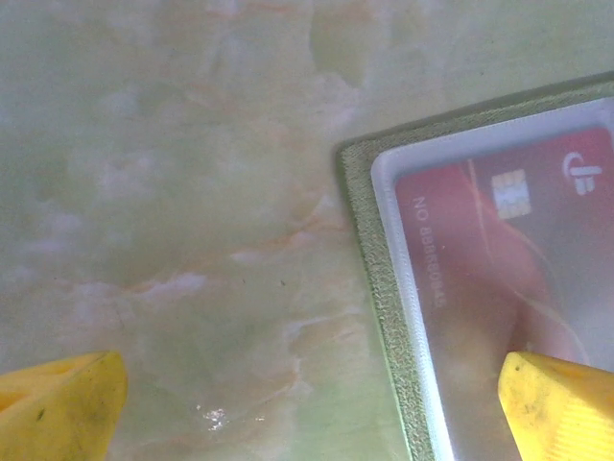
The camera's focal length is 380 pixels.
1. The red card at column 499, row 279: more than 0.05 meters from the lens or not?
Yes.
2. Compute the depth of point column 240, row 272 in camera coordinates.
9.8 centimeters.
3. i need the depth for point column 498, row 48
9.6 centimeters.
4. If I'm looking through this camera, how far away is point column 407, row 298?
9.9 centimeters.
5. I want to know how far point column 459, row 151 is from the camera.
9.7 centimeters.
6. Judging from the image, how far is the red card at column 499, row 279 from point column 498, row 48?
6.0 centimeters.
